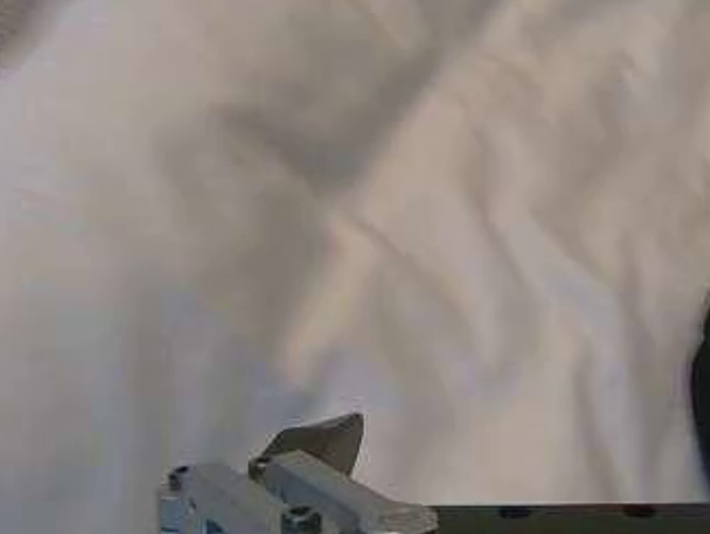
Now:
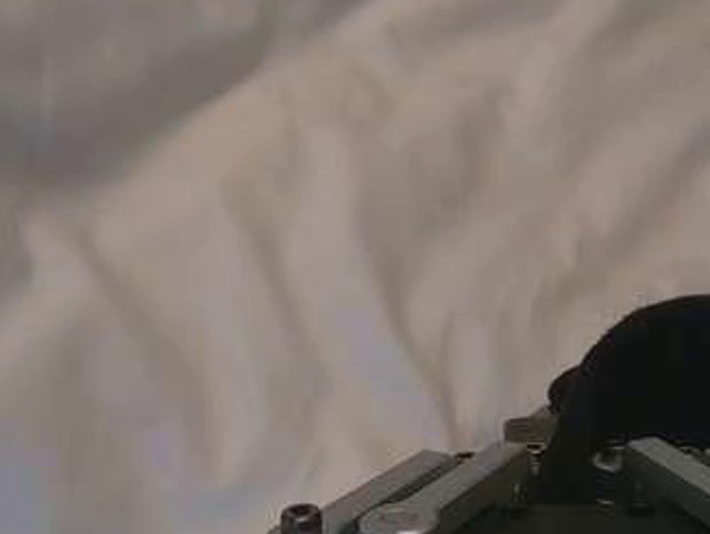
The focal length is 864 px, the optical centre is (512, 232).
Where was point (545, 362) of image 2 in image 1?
[697, 271]
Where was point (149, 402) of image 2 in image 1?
[432, 323]
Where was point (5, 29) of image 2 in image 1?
[289, 81]
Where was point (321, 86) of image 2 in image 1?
[483, 82]
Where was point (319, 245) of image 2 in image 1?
[514, 203]
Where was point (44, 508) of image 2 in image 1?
[390, 393]
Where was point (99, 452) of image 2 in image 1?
[412, 356]
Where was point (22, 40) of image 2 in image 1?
[299, 86]
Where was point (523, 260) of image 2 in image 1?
[665, 196]
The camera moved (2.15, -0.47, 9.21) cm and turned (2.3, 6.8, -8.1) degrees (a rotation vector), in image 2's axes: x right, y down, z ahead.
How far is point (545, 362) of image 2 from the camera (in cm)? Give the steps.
Match in image 1: (697, 271)
Lens distortion: small
Without the rotation = (697, 271) rotated by (-2.3, -6.8, 8.1) degrees = (583, 323)
Parallax in y = 323 - 362 = -39 px
Pixels from centre = 323 - 232 = 91 px
Depth = (focal length · move down - pixels from centre · move ahead) / parallax = (864 · (-0.47) - 91 · 9.21) / (-39) = (-406.08 - 838.11) / (-39) = -1244.19 / (-39) = 31.9 cm
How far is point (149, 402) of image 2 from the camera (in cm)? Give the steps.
Match in image 1: (432, 323)
Lens distortion: small
Without the rotation = (432, 323) rotated by (-2.3, -6.8, 8.1) degrees = (312, 340)
Parallax in x = 312 - 149 = 163 px
Pixels from centre = 312 - 512 = -200 px
Depth = (focal length · move right - pixels from centre · move ahead) / parallax = (864 · 2.15 - (-200) · 9.21) / 163 = (1857.6 - (-1842)) / 163 = 3699.6 / 163 = 22.7 cm
